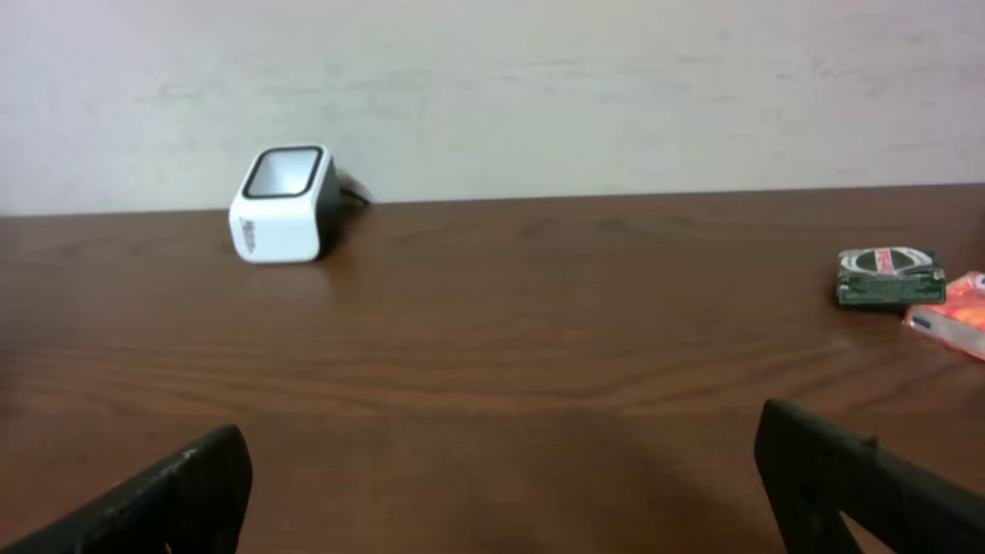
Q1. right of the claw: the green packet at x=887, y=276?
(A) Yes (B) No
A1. (A) Yes

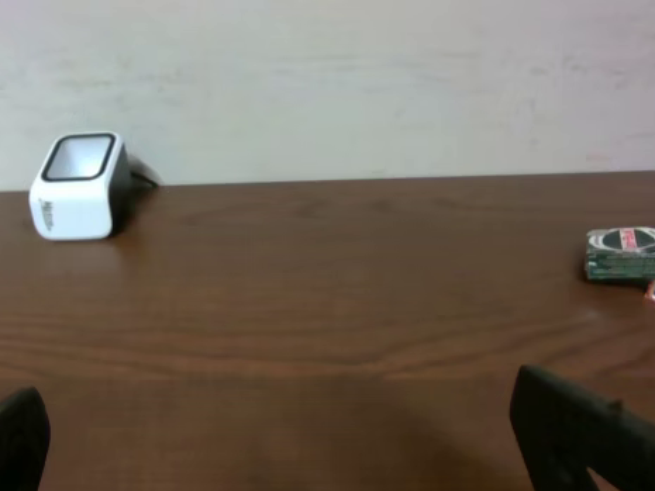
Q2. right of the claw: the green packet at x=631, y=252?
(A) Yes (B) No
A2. (A) Yes

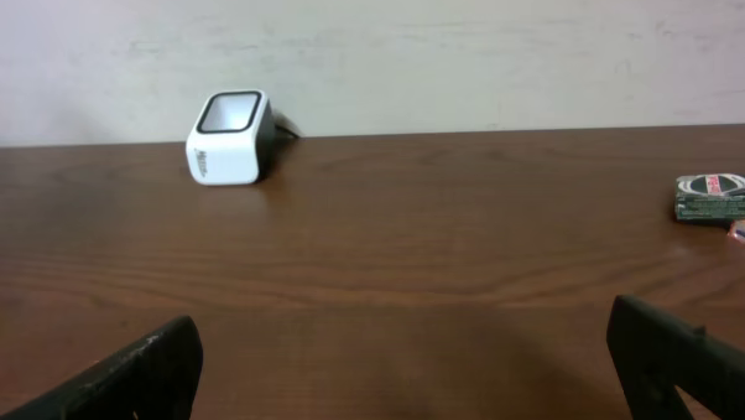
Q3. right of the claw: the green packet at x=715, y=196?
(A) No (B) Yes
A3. (B) Yes

